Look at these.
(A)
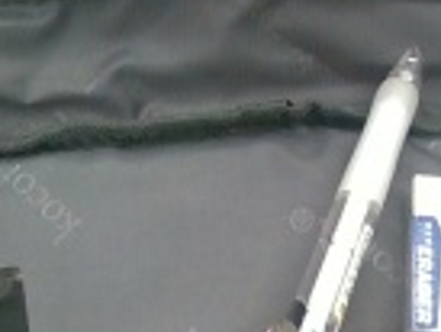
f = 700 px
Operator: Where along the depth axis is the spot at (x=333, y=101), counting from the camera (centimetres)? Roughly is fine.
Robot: 20
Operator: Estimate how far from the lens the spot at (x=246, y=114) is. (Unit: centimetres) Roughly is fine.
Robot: 19
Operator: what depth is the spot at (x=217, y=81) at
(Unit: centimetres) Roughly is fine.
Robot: 20
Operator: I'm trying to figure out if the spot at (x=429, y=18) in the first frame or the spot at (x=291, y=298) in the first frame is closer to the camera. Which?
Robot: spot at (x=291, y=298) in the first frame
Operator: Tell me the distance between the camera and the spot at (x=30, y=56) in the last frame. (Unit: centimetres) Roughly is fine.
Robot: 20
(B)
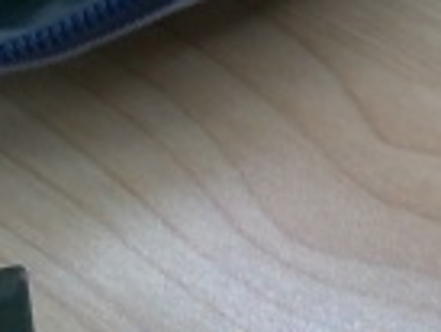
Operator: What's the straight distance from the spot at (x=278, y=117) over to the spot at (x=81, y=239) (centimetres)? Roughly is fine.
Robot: 4
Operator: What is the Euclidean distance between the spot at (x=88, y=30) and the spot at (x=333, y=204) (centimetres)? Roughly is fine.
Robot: 5
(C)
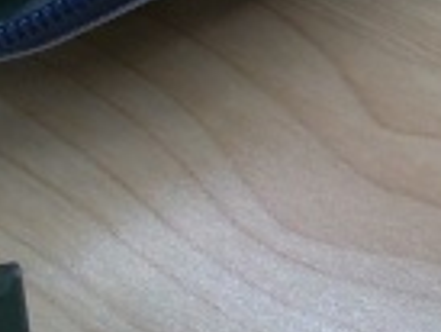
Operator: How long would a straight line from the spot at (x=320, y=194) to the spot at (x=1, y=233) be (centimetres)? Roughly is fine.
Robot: 5
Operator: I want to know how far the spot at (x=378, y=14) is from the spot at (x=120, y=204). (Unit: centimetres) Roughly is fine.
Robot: 6
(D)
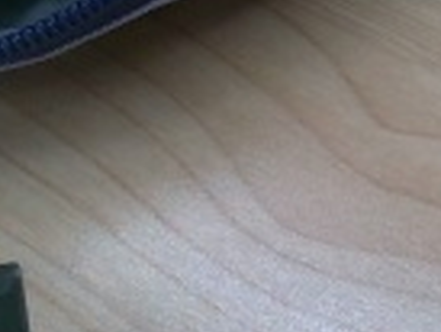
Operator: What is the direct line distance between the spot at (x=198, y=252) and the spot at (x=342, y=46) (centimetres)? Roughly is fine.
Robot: 5
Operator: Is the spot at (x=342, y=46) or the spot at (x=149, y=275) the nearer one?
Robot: spot at (x=149, y=275)
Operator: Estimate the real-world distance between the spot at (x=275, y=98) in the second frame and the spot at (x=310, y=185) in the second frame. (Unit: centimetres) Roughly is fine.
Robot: 2
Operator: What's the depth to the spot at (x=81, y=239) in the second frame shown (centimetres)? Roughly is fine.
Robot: 11
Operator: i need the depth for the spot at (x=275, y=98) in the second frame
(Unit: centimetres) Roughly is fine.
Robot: 13
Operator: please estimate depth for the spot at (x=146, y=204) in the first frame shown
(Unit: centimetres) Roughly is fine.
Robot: 18
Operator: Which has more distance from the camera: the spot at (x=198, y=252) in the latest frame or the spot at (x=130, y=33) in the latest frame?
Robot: spot at (x=130, y=33) in the latest frame
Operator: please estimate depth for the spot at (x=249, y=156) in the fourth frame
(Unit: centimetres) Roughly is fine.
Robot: 12
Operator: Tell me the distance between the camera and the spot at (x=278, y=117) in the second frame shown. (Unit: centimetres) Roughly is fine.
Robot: 12
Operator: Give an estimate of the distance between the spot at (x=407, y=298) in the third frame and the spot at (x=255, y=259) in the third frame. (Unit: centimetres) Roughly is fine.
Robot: 2
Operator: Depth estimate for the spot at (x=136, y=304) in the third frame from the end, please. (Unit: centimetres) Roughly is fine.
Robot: 11
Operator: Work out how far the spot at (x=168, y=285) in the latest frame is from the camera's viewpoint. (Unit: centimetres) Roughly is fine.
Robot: 11
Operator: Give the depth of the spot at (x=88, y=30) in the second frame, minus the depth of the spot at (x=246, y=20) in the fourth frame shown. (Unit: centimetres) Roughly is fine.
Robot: -3
